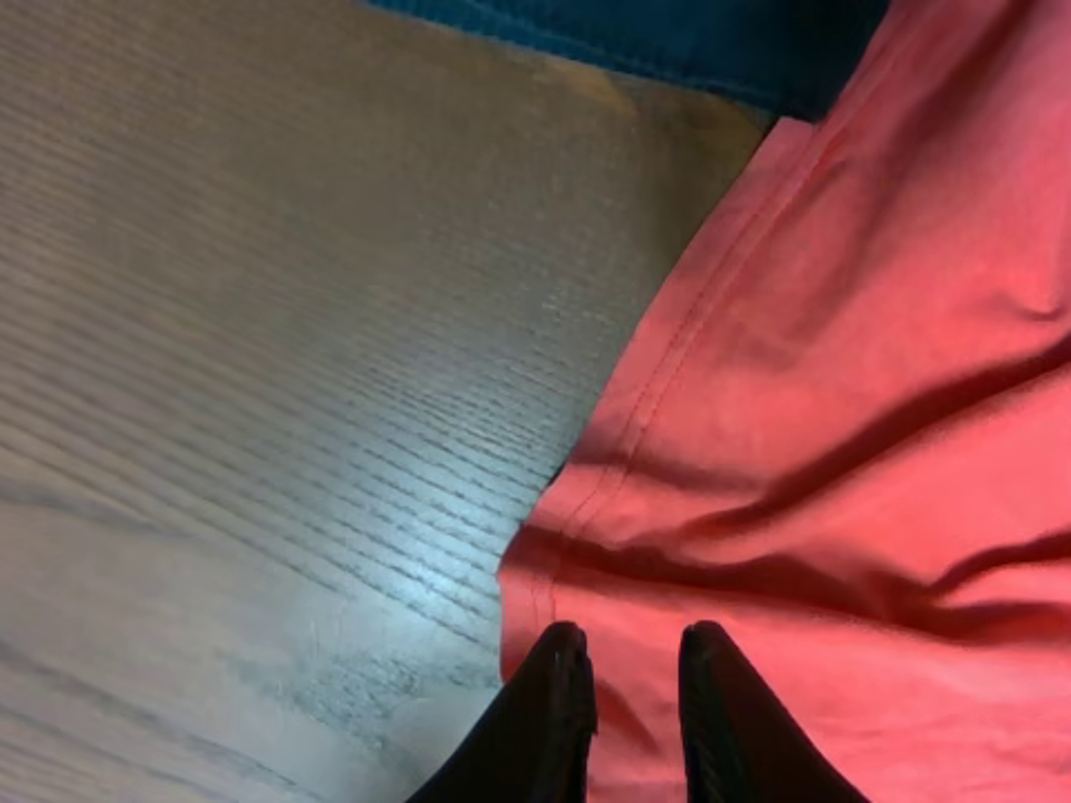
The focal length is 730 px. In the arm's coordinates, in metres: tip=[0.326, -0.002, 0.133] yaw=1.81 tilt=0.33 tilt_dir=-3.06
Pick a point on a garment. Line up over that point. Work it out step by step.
Garment: at (960, 453)
Going straight down, the gripper lands at: (611, 447)
Gap right in the image: about 0.116 m
Gap up in the image: about -0.002 m
Image right, in the arm's axes = (cos(yaw), sin(yaw)) = (cos(1.81), sin(1.81)) = (-0.237, 0.972)
Image up, in the arm's axes = (-sin(yaw), cos(yaw)) = (-0.972, -0.237)
Move = gap right * image right + gap up * image up = 0.116 * (-0.237, 0.972) + (-0.002) * (-0.972, -0.237) = (-0.026, 0.113) m
Target = tip + move = (0.326, -0.002) + (-0.026, 0.113) = (0.300, 0.111) m
Distance to move = sqrt((-0.026)^2 + 0.113^2) = 0.116 m
Lined up before the move (within 0.02 m)? 0.116 >= 0.02, so no
